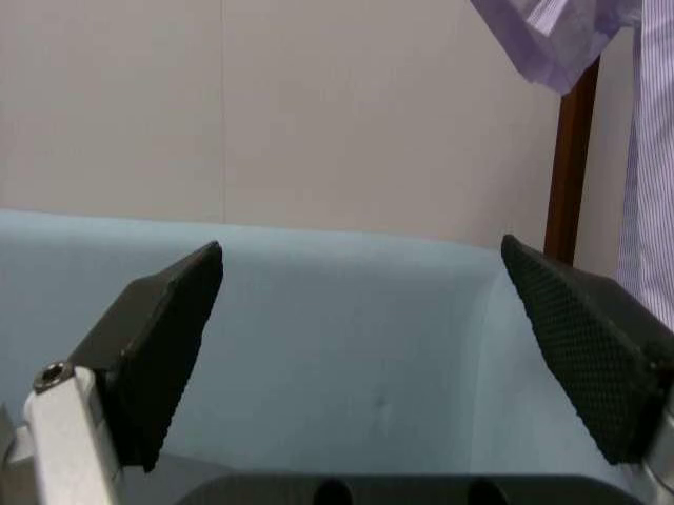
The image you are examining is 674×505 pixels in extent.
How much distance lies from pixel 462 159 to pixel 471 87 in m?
0.11

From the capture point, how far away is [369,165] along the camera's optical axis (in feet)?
2.34

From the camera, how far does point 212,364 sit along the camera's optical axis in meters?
0.73

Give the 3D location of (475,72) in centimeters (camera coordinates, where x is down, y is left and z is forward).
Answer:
(-26.9, -28.2, 67.4)

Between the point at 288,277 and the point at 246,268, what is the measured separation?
88mm

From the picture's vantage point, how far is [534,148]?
0.67 m

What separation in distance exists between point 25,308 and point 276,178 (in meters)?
0.67

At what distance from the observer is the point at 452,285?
0.63 metres

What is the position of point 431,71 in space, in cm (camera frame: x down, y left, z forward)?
(-27.4, -19.7, 68.4)

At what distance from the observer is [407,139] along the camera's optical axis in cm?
70.0

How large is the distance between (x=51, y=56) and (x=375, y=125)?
758 mm

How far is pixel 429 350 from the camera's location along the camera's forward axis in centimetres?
64.9

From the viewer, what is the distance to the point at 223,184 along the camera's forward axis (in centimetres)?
76.0

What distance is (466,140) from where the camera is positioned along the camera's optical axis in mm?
685
